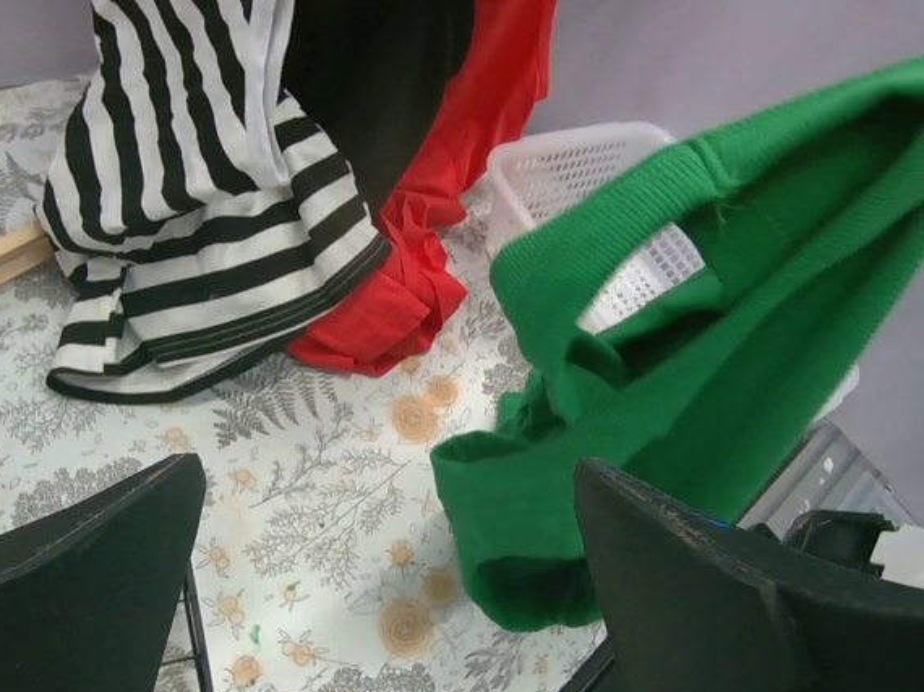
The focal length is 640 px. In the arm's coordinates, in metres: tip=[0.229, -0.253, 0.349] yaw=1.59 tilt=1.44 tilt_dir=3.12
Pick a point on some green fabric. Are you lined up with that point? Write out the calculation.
Green fabric: pixel (796, 198)
Going straight down, the gripper lands at: (227, 670)
Error right in the image ≈ 0.114 m
Error up in the image ≈ 0.088 m
Image right, in the arm's axes = (cos(yaw), sin(yaw)) = (cos(1.59), sin(1.59)) = (-0.019, 1.000)
Image up, in the arm's axes = (-sin(yaw), cos(yaw)) = (-1.000, -0.019)
Move = error right · image right + error up · image up = 0.114 · (-0.019, 1.000) + 0.088 · (-1.000, -0.019) = (-0.090, 0.112) m
Goal = tip + move = (0.229, -0.253) + (-0.090, 0.112) = (0.139, -0.141) m
Length of the move = √((-0.090)² + 0.112²) = 0.144 m
Lined up (within 0.02 m)? 0.144 ≥ 0.02, so no
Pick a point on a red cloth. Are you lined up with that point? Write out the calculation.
Red cloth: pixel (389, 320)
Going straight down, the gripper lands at: (227, 670)
Error right in the image ≈ 0.087 m
Error up in the image ≈ 0.265 m
Image right, in the arm's axes = (cos(yaw), sin(yaw)) = (cos(1.59), sin(1.59)) = (-0.019, 1.000)
Image up, in the arm's axes = (-sin(yaw), cos(yaw)) = (-1.000, -0.019)
Move = error right · image right + error up · image up = 0.087 · (-0.019, 1.000) + 0.265 · (-1.000, -0.019) = (-0.267, 0.082) m
Goal = tip + move = (0.229, -0.253) + (-0.267, 0.082) = (-0.038, -0.171) m
Length of the move = √((-0.267)² + 0.082²) = 0.279 m
Lined up (within 0.02 m)? 0.279 ≥ 0.02, so no
